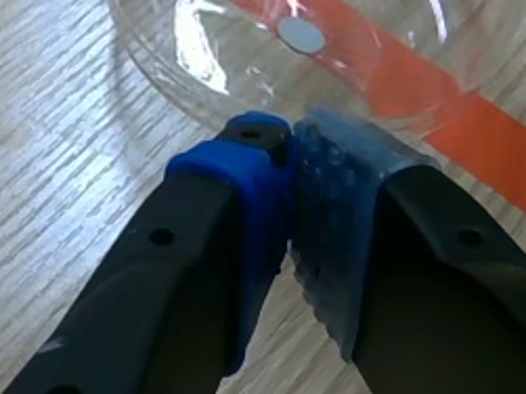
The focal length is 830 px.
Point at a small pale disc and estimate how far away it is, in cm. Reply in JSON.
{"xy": [302, 36], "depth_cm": 22.0}
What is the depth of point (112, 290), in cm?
9.7
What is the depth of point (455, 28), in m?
0.225
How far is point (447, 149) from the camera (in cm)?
19.3
